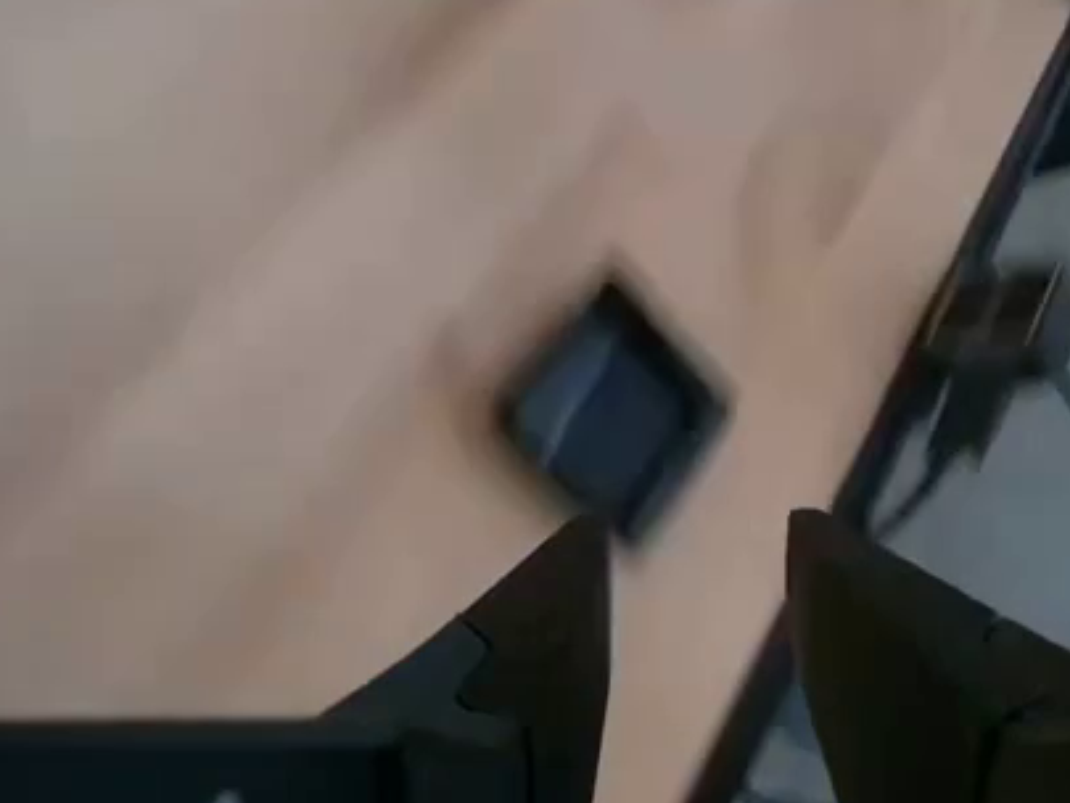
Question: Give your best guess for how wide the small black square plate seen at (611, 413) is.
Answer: ~5.8 cm

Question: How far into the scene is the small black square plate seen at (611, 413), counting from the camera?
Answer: ~25.4 cm

